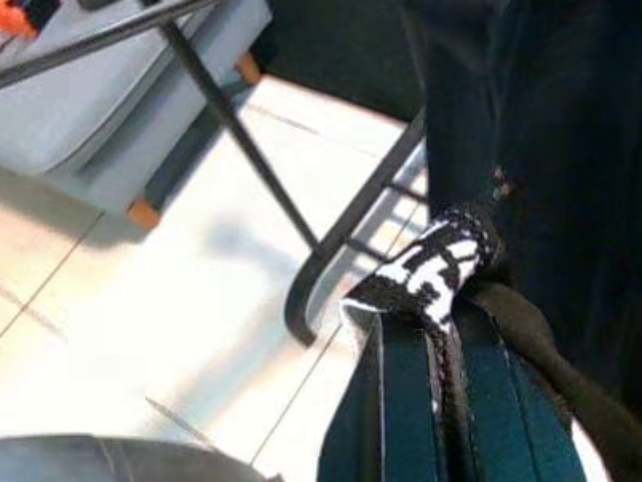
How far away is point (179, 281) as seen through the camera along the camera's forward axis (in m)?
1.02

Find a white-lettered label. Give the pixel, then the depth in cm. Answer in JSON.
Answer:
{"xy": [425, 272], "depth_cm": 9.8}

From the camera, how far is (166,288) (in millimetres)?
1024

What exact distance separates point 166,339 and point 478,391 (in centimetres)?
95.0

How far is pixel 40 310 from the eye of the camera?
1.07 m

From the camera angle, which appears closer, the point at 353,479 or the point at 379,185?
the point at 353,479

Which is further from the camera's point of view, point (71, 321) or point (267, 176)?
point (71, 321)

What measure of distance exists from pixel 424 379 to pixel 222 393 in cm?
87.7

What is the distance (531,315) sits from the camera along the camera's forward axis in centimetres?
11.2

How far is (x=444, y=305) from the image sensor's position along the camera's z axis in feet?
0.31

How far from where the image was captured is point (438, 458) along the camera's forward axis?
2.78 inches

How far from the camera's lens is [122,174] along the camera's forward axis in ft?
3.01

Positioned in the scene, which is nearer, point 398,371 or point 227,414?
point 398,371

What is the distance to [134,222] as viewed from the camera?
3.591 ft

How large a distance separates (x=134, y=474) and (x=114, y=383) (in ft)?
1.83

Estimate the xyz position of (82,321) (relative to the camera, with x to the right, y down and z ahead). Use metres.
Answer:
(-0.375, 0.127, 1.042)

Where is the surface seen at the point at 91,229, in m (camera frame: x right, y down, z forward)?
(-0.387, -0.021, 1.115)

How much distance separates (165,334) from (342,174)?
14.58 inches
